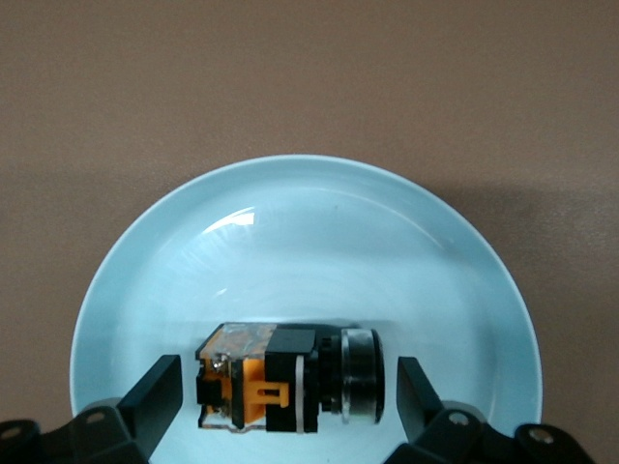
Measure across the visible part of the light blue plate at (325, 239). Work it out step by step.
Actual size ~ 17.2 cm
Opposite edges: (81, 309), (525, 309)
Apparent size = 525 - 81 = 444 px
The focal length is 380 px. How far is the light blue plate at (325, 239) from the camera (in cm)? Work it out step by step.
Distance = focal length * actual size / apparent size = 380 * 17.2 / 444 = 14.7 cm
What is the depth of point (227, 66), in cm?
15.8
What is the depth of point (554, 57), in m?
0.151
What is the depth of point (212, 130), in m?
0.160
